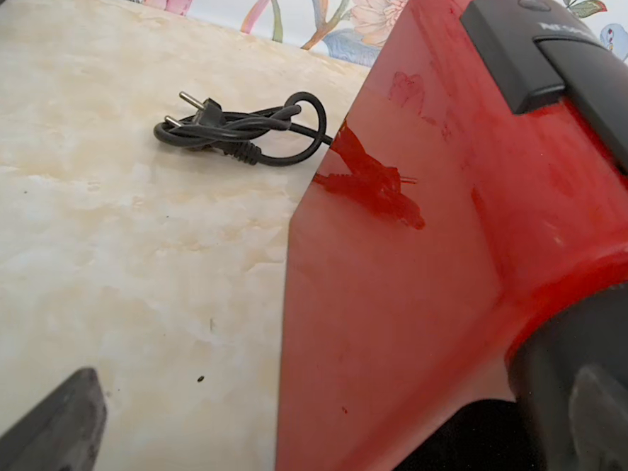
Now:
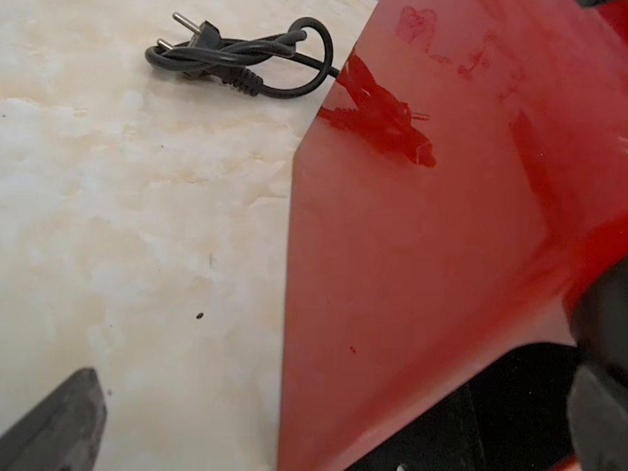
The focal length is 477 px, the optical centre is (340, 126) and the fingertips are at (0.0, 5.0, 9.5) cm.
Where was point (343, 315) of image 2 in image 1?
[335, 375]
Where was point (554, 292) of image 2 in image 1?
[497, 351]
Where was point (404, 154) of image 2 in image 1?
[395, 216]
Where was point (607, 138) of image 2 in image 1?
[535, 221]
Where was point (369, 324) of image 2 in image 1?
[360, 384]
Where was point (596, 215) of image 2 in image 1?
[527, 285]
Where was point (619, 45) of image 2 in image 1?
[540, 146]
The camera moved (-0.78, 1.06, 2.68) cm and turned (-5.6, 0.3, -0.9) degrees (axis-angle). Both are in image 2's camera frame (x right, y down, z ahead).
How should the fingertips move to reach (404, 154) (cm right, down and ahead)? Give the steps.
Match in image 1: (395, 216)
Lens distortion: small, but non-square pixels can throw off triangulation
Estimated depth ~ 17.1 cm
Right of the camera = (x - centre x) * depth / focal length = (404 - 340) * 17.1 / 477 = 2.3 cm
Down from the camera = (y - centre y) * depth / focal length = (154 - 126) * 17.1 / 477 = 1.0 cm
Offset = (right, down, depth) - fingertips = (2.3, 1.0, 17.1) - (0.0, 5.0, 9.5) = (2.3, -4.0, 7.6) cm
Between the fingers? no
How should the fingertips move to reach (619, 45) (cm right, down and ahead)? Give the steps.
Match in image 1: (540, 146)
Lens distortion: small
With the camera's turn undone = (540, 146) rotated by (5.6, -0.3, 0.9) degrees = (537, 102)
Disparity in x = 537 - 619 = -82 px
Pixels from centre = 537 - 340 = 197 px
Depth = (focal length * move right - pixels from centre * move ahead) / disparity = (477 * (-0.78) - 197 * 2.68) / (-82) = (-372.06 - 527.96) / (-82) = -900.02 / (-82) = 11.0 cm
Right of the camera ~ 6.4 cm
Down from the camera ~ -1.7 cm
Offset = (right, down, depth) - fingertips = (6.4, -1.7, 11.0) - (0.0, 5.0, 9.5) = (6.4, -6.7, 1.5) cm
Between the fingers? no
